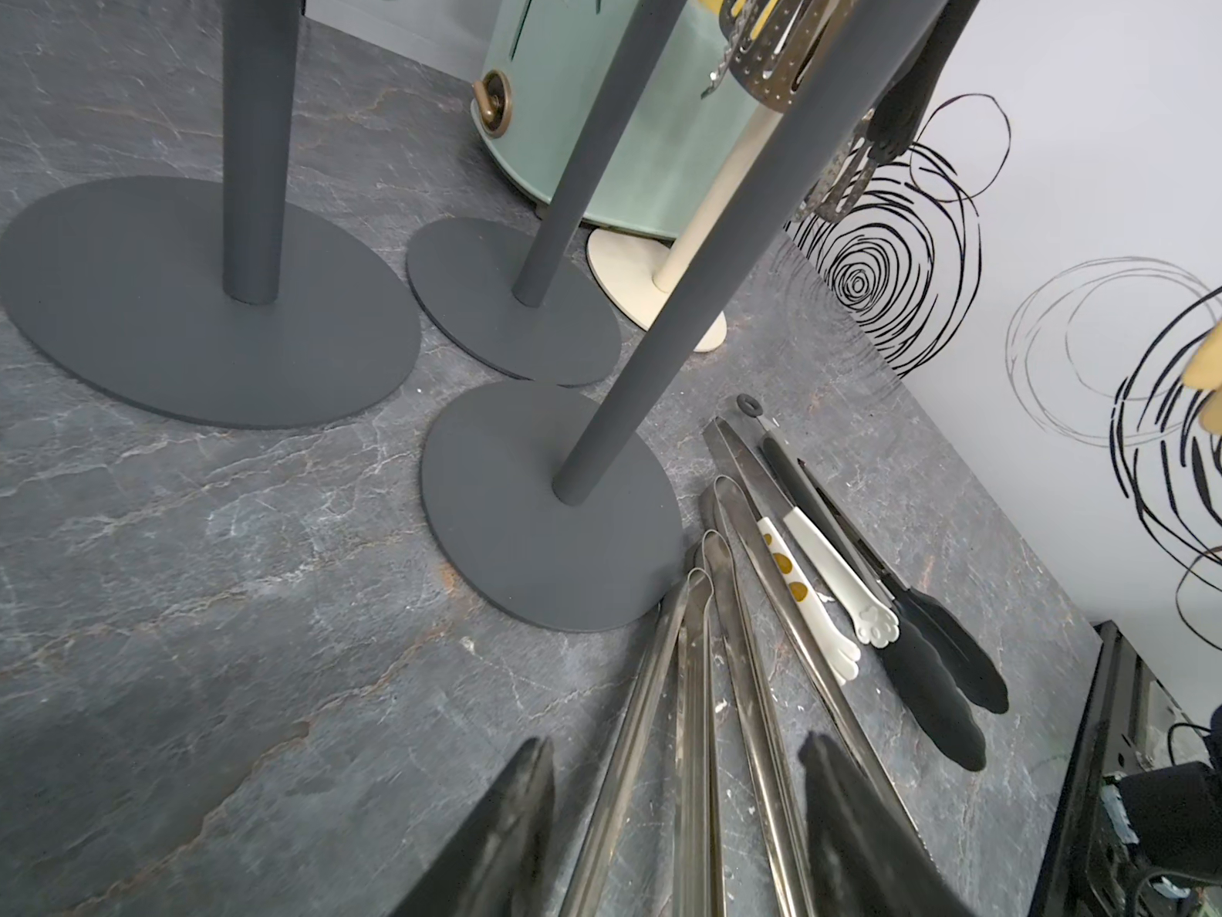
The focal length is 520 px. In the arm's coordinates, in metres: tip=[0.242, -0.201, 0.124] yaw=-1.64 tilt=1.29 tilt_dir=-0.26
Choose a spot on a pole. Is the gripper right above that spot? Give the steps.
Pole: at (250, 194)
Going straight down, the gripper lands at: (470, 854)
Offset right in the picture ≈ -0.149 m
Offset up in the picture ≈ 0.174 m
Picture right, in the arm's axes = (cos(yaw), sin(yaw)) = (cos(-1.64), sin(-1.64)) = (-0.069, -0.998)
Picture up, in the arm's axes = (-sin(yaw), cos(yaw)) = (0.998, -0.069)
Move = offset right × picture right + offset up × picture up = -0.149 × (-0.069, -0.998) + 0.174 × (0.998, -0.069) = (0.184, 0.137) m
Goal = tip + move = (0.242, -0.201) + (0.184, 0.137) = (0.426, -0.064) m
Length of the move = √(0.184² + 0.137²) = 0.229 m
Lined up (within 0.02 m)? 0.229 ≥ 0.02, so no
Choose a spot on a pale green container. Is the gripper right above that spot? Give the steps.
Pale green container: at (682, 130)
Going straight down, the gripper lands at: (470, 854)
Offset right in the picture ≈ 0.015 m
Offset up in the picture ≈ 0.418 m
Picture right, in the arm's axes = (cos(yaw), sin(yaw)) = (cos(-1.64), sin(-1.64)) = (-0.069, -0.998)
Picture up, in the arm's axes = (-sin(yaw), cos(yaw)) = (0.998, -0.069)
Move = offset right × picture right + offset up × picture up = 0.015 × (-0.069, -0.998) + 0.418 × (0.998, -0.069) = (0.416, -0.044) m
Goal = tip + move = (0.242, -0.201) + (0.416, -0.044) = (0.658, -0.245) m
Length of the move = √(0.416² + (-0.044)²) = 0.418 m
Lined up (within 0.02 m)? 0.418 ≥ 0.02, so no
